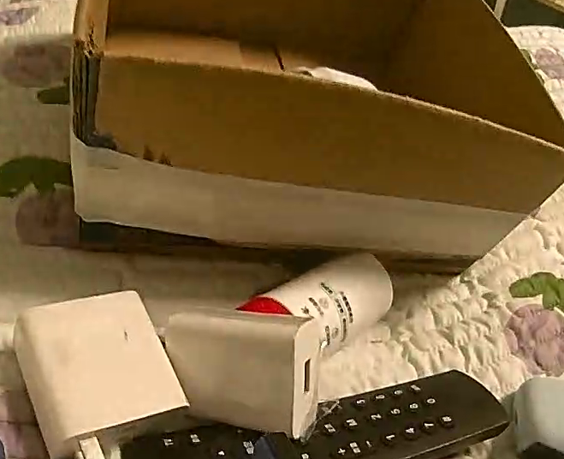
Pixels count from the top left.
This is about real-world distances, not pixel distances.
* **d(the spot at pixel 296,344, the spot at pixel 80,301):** 78 mm
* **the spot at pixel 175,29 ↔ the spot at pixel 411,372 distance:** 252 mm
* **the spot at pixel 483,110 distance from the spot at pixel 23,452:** 284 mm
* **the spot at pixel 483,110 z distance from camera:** 286 mm
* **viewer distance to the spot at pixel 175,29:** 329 mm
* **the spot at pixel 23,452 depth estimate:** 146 mm
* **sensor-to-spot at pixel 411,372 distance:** 227 mm
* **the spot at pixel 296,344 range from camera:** 163 mm
